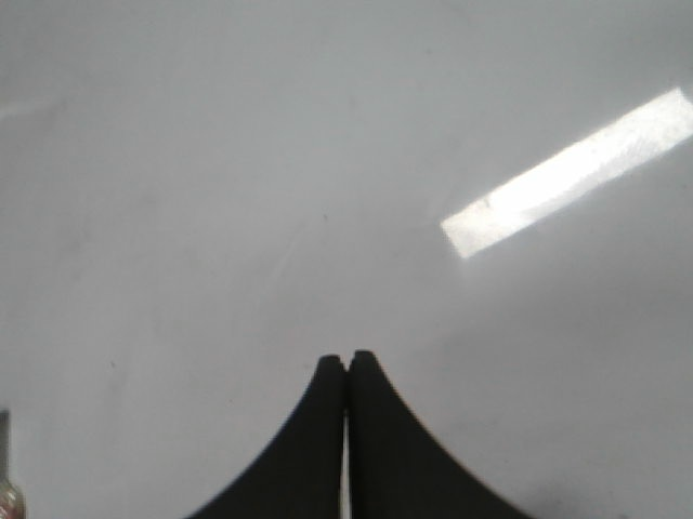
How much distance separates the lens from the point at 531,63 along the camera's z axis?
213mm

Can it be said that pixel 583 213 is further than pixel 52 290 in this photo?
No

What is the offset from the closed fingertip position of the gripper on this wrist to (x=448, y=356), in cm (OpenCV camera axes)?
(3.7, 0.9, 8.4)

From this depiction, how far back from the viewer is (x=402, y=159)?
23.3 cm

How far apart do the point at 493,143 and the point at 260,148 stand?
0.126 metres

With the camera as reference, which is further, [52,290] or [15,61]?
[15,61]

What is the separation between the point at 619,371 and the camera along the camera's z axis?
6.75 inches

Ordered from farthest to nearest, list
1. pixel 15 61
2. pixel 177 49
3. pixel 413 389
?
pixel 15 61
pixel 177 49
pixel 413 389

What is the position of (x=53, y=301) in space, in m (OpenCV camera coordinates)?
(-0.193, 0.034, 0.347)

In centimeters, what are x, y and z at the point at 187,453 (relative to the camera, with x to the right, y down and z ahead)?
(-7.8, 9.8, 25.5)

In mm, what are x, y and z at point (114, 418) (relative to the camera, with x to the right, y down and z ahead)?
(-127, 92, 288)

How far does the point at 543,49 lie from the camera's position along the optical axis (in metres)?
0.212

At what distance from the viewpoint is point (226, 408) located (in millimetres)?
248

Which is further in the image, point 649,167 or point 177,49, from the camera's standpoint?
point 177,49

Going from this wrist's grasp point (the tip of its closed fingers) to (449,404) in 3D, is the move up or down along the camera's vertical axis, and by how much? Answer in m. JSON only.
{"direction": "down", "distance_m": 0.026}

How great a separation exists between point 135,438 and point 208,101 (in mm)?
192

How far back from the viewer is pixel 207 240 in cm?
28.4

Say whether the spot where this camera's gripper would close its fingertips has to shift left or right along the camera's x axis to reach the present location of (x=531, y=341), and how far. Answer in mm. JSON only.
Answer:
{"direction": "right", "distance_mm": 63}

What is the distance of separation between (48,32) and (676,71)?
0.471 metres

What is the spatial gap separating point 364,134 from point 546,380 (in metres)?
0.133

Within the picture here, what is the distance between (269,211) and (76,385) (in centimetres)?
16.1

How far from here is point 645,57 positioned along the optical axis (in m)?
0.192

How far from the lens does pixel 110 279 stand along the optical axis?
12.60 inches

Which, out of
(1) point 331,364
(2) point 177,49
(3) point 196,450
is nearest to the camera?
(1) point 331,364

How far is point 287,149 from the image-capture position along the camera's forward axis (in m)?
0.271

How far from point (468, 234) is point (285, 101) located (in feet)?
0.429

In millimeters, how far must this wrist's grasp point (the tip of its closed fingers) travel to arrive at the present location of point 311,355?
117
